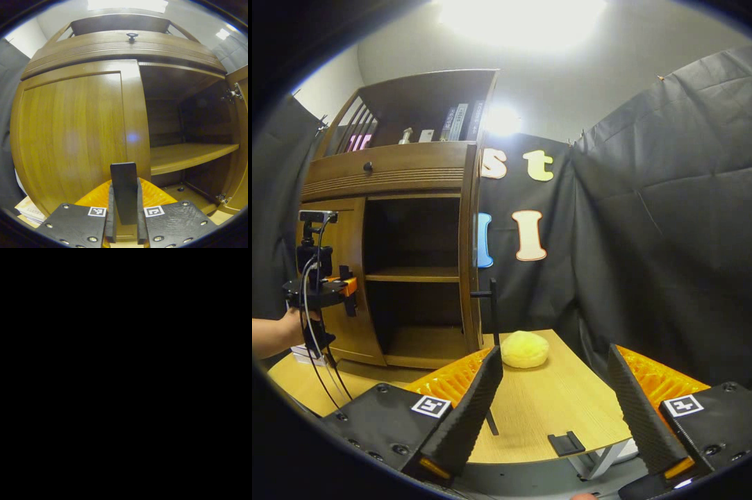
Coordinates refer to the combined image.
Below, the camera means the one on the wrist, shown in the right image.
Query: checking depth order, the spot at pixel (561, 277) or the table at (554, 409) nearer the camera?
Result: The table at (554, 409).
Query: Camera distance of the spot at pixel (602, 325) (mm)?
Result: 933 millimetres.
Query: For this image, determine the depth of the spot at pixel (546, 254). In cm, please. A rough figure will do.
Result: 131 centimetres.
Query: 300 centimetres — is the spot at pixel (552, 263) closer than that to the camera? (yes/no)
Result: Yes.
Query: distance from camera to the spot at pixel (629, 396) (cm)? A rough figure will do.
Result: 7 centimetres.
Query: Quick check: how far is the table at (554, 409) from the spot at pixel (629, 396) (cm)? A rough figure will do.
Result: 51 centimetres.
